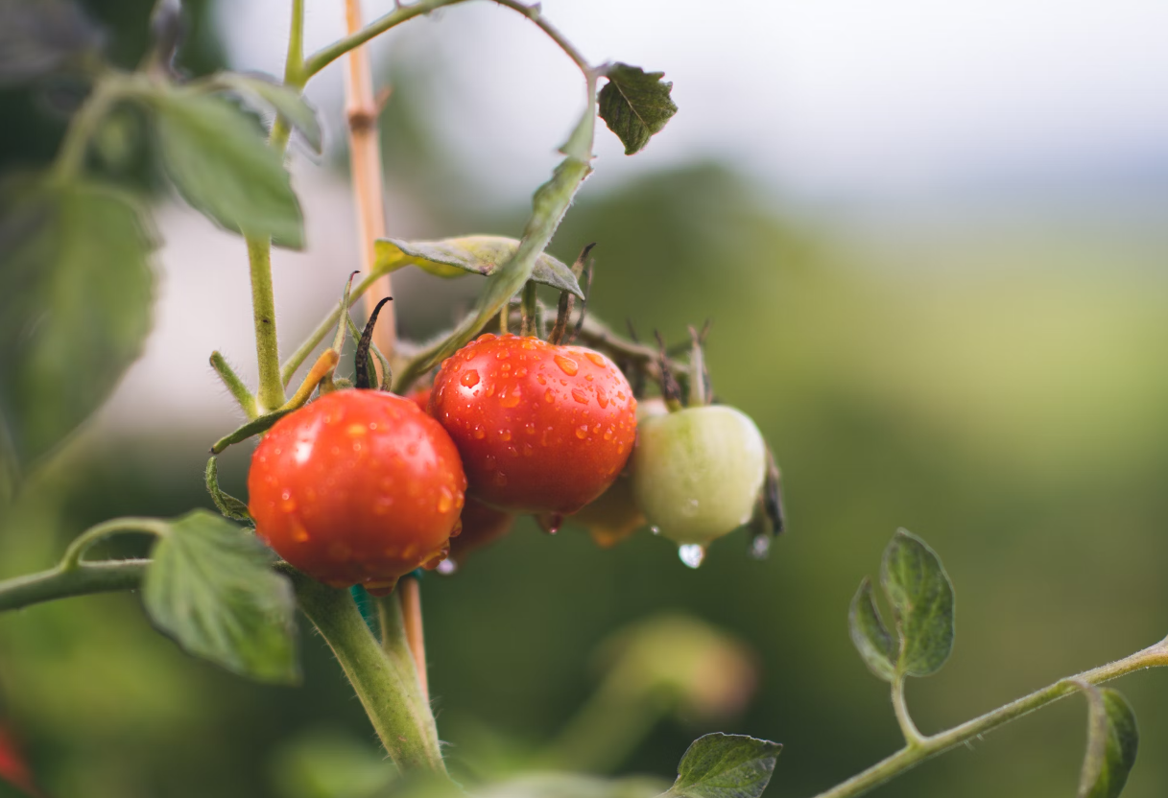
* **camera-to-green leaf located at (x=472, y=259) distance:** 253 millimetres
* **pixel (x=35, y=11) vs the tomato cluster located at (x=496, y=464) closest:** Pixel (x=35, y=11)
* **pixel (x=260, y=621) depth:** 206 millimetres
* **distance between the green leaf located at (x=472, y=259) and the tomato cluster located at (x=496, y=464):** 41 millimetres
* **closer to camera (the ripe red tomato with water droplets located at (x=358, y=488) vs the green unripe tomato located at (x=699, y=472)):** The ripe red tomato with water droplets
